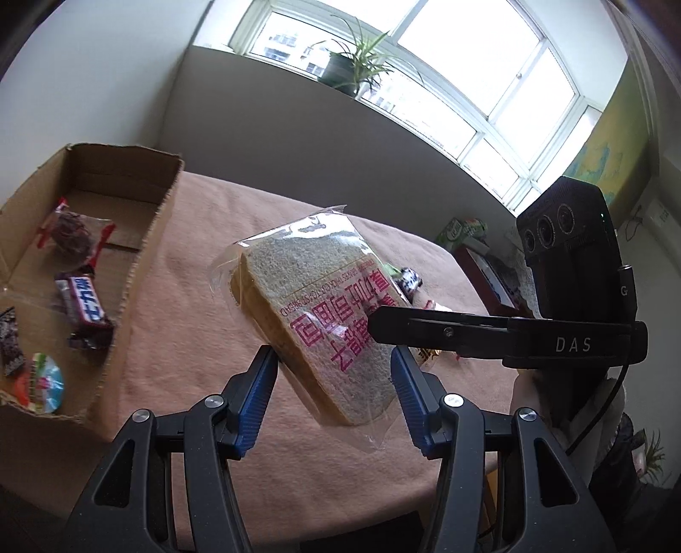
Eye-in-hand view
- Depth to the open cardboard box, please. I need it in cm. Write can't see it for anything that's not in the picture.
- 13.9cm
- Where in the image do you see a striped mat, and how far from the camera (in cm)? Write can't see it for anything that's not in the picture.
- can't see it
